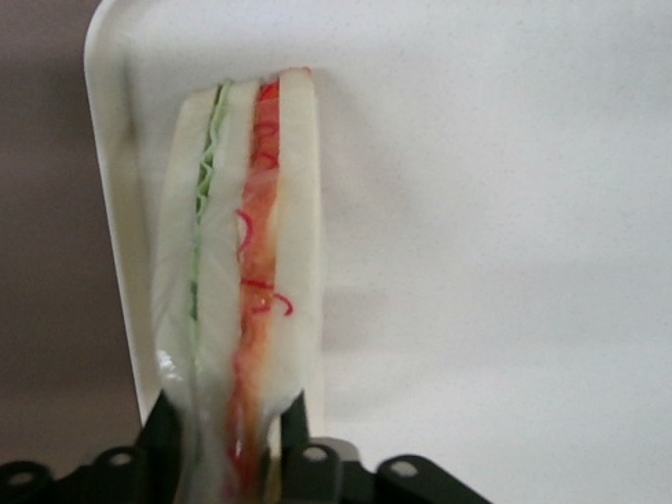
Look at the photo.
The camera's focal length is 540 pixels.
Operator: Where in the image can you see the sandwich? Answer 'not visible' if you can't see it.
Robot: 241,278
Operator: i need the depth for the surface at 332,208
Use cm. Just the number.
Robot: 21.2
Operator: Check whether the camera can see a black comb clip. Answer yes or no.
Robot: No.
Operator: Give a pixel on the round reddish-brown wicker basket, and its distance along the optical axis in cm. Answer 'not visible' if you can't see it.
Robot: not visible
Operator: which one is more distant the surface at 397,288 or the surface at 211,165
Robot: surface at 397,288
